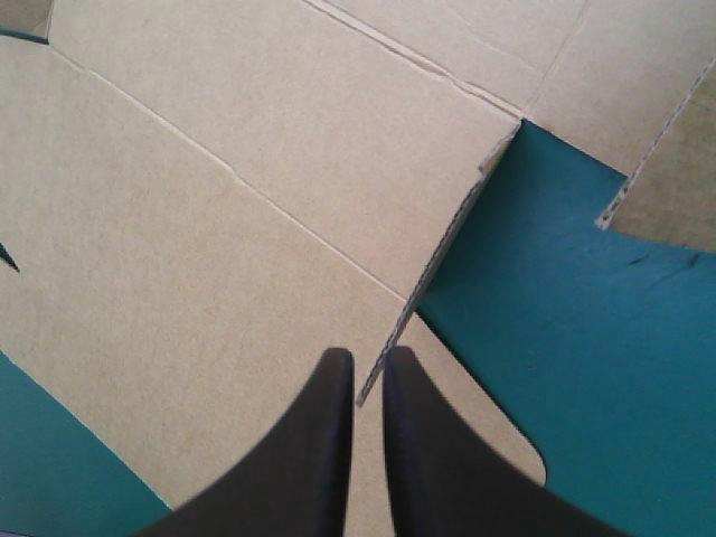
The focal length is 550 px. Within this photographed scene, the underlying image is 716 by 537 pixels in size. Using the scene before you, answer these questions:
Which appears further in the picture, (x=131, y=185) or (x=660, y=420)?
(x=131, y=185)

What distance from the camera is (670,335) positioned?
215mm

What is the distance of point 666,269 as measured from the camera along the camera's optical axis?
211 millimetres

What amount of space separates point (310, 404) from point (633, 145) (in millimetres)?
170

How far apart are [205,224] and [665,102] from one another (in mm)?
242

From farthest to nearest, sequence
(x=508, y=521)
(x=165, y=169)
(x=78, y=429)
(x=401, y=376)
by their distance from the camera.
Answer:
(x=78, y=429), (x=165, y=169), (x=401, y=376), (x=508, y=521)

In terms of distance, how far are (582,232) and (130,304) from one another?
11.76 inches

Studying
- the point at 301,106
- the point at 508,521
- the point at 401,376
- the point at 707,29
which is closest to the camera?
the point at 508,521

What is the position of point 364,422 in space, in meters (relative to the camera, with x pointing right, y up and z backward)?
(0.004, -0.099, -0.304)

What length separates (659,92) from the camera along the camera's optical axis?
0.649 feet

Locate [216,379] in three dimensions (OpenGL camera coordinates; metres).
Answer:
(-0.090, -0.089, -0.358)

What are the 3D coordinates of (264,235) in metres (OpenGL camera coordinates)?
(-0.051, 0.004, -0.308)

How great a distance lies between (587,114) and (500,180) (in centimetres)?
4.2

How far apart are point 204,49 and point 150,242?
129 mm

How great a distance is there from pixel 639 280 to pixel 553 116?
0.236 feet

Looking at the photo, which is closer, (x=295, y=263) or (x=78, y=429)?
(x=295, y=263)

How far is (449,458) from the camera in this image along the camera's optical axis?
7.7cm

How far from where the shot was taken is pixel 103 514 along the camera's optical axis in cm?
46.6

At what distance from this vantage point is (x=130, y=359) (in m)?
0.400

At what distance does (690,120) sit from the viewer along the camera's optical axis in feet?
0.416

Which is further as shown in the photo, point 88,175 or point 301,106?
point 88,175

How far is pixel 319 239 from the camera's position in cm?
29.0

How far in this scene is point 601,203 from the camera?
0.711ft
